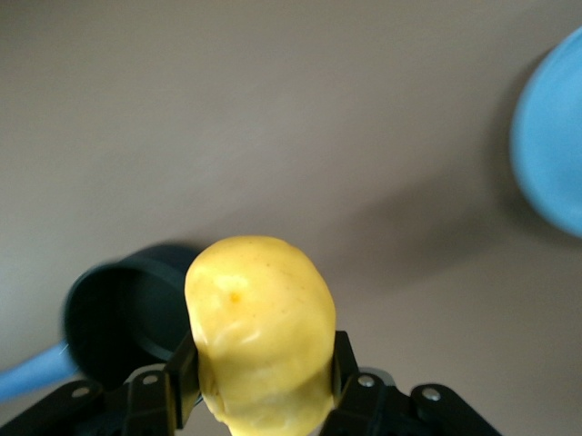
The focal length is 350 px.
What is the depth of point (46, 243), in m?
0.440
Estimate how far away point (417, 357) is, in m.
0.386
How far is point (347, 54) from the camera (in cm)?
33.6
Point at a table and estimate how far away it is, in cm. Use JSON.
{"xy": [274, 119], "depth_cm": 36.1}
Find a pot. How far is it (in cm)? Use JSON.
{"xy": [128, 320], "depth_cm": 42.1}
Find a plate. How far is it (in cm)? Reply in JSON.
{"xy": [547, 163], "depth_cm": 31.4}
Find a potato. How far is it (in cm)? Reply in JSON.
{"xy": [261, 335], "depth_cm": 12.2}
